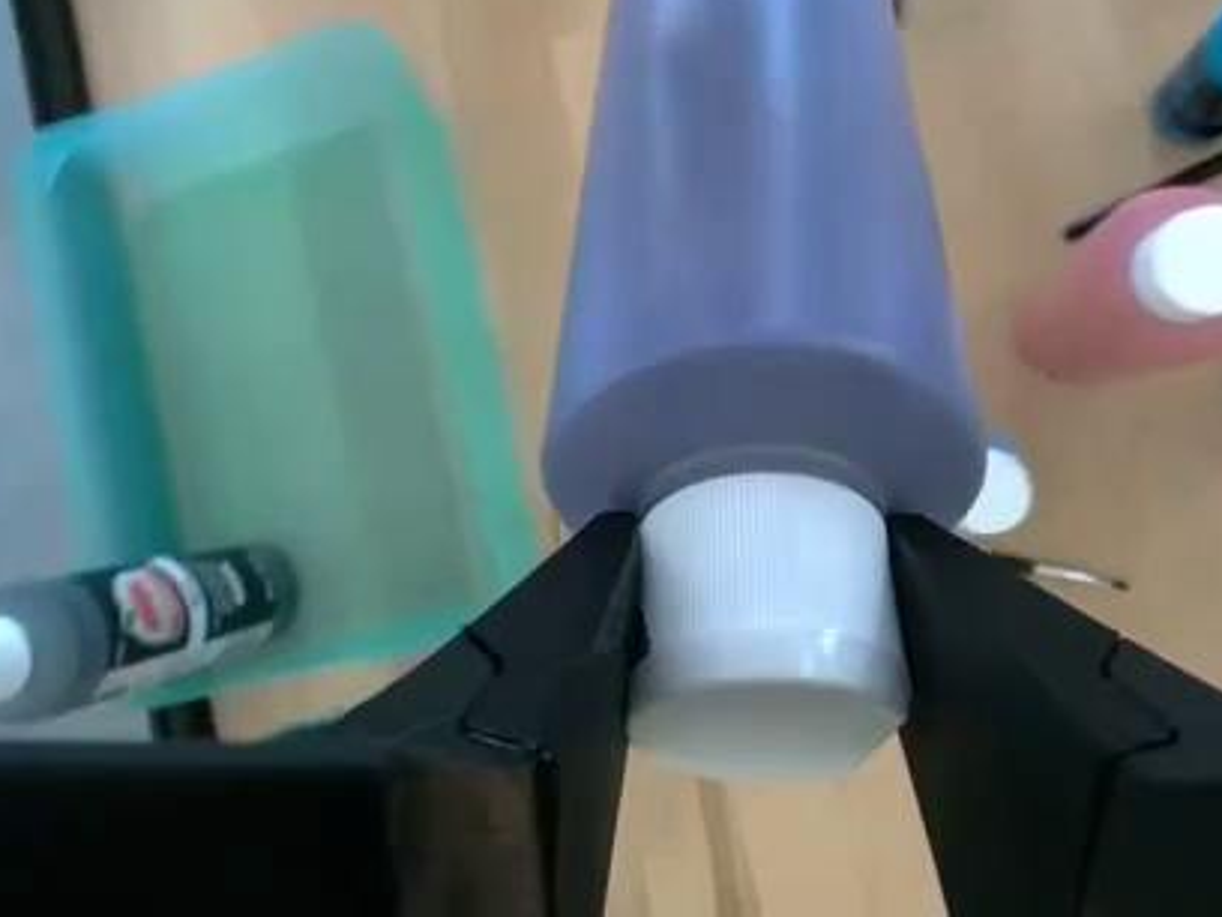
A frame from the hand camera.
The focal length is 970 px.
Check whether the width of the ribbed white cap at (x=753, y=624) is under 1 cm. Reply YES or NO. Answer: NO
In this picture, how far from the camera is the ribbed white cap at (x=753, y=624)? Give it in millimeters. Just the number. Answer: 84
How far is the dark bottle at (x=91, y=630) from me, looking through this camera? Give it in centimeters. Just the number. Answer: 33.6
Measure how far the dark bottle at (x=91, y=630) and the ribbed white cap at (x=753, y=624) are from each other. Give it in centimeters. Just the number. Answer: 33.3
